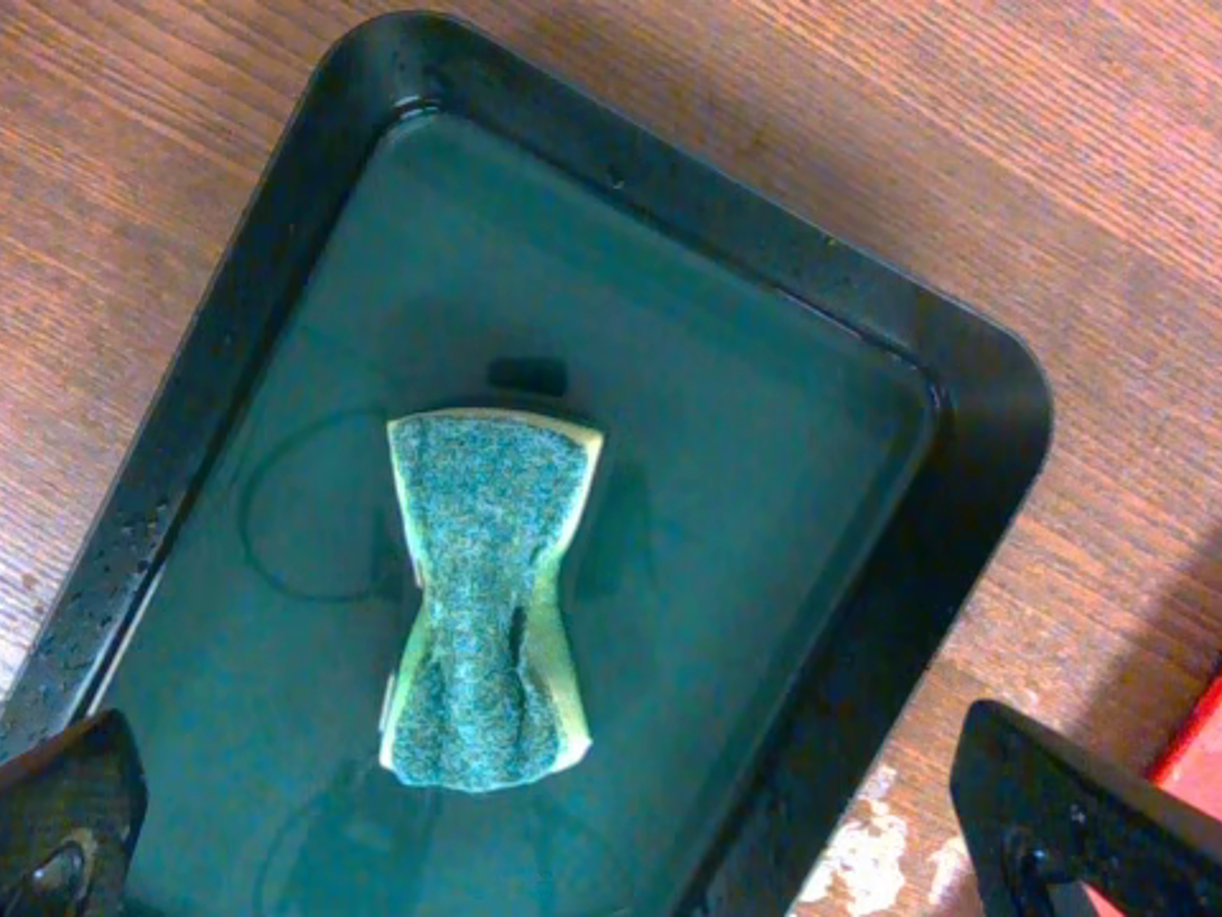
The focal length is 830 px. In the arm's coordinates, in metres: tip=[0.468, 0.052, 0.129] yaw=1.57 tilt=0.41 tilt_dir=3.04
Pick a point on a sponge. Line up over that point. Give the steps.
Sponge: pixel (492, 467)
Going straight down, the gripper lands at: (530, 575)
Offset right in the picture ≈ -0.009 m
Offset up in the picture ≈ 0.027 m
Picture right, in the arm's axes = (cos(yaw), sin(yaw)) = (cos(1.57), sin(1.57)) = (0.001, 1.000)
Picture up, in the arm's axes = (-sin(yaw), cos(yaw)) = (-1.000, 0.001)
Move = offset right × picture right + offset up × picture up = -0.009 × (0.001, 1.000) + 0.027 × (-1.000, 0.001) = (-0.027, -0.009) m
Goal = tip + move = (0.468, 0.052) + (-0.027, -0.009) = (0.441, 0.043) m
Distance to move = √((-0.027)² + (-0.009)²) = 0.028 m
Lined up already (within 0.02 m)? 0.028 ≥ 0.02, so no
